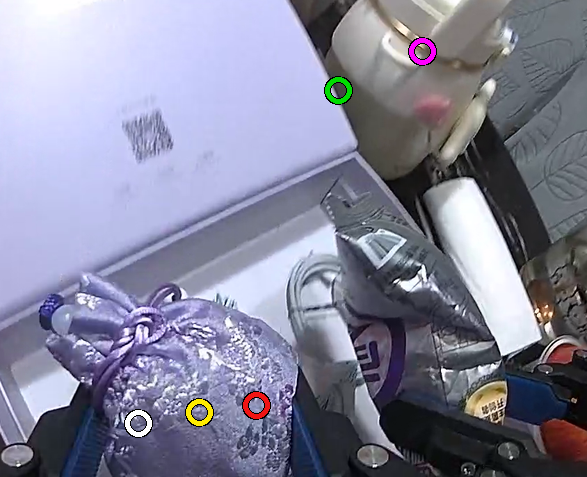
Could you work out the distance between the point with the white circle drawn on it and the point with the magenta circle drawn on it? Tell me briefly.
About 21.3 cm apart.

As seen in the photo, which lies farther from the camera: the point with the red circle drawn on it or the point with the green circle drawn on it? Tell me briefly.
I think the point with the green circle drawn on it.

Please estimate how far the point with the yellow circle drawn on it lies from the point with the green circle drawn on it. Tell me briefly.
Close to 21.8 cm.

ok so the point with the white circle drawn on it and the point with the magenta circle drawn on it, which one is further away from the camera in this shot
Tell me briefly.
The point with the magenta circle drawn on it, I'd say.

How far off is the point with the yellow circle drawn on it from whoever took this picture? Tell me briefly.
I'd say 8.0 cm.

